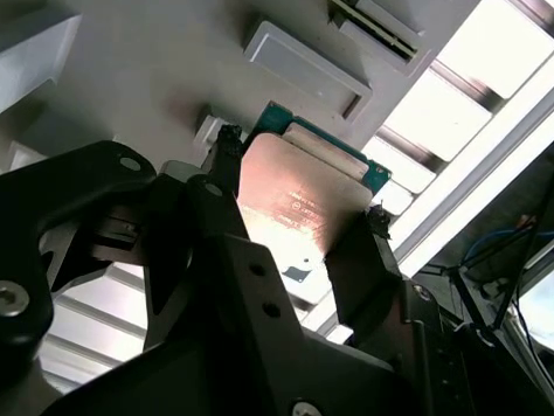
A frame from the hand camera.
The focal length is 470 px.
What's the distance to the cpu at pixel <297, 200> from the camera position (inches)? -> 5.9 in or so.
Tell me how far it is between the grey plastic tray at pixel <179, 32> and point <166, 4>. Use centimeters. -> Approximately 1.2 cm.
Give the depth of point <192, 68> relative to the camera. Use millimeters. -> Its depth is about 211 mm.
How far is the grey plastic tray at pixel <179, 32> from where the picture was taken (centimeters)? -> 20.3 cm from the camera.
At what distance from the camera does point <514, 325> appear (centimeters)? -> I'd say 111.2 cm.
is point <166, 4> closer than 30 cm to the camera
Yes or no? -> Yes.
